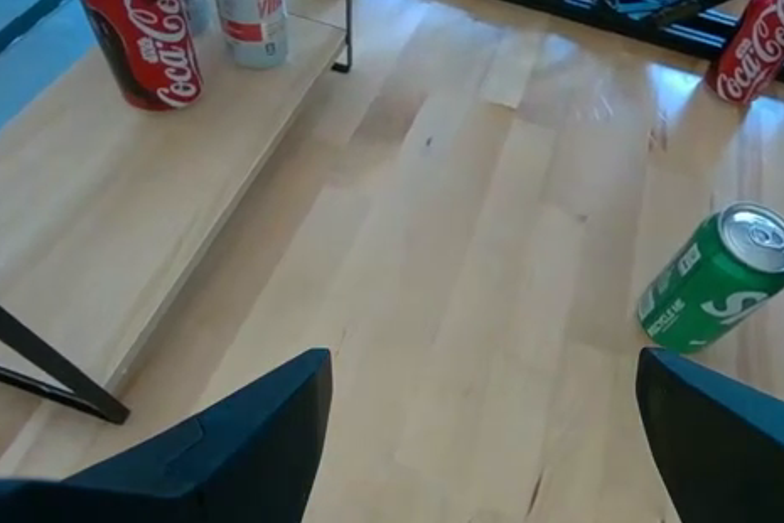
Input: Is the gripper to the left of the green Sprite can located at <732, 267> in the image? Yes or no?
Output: Yes.
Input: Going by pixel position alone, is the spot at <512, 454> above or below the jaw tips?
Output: Below.
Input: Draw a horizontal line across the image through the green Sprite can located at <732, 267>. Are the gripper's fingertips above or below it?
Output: Below.
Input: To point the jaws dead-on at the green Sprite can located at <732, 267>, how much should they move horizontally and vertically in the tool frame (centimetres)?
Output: 18.1 centimetres right, 5.7 centimetres down.
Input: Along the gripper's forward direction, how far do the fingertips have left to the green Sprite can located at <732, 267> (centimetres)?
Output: Approximately 22.8 centimetres.
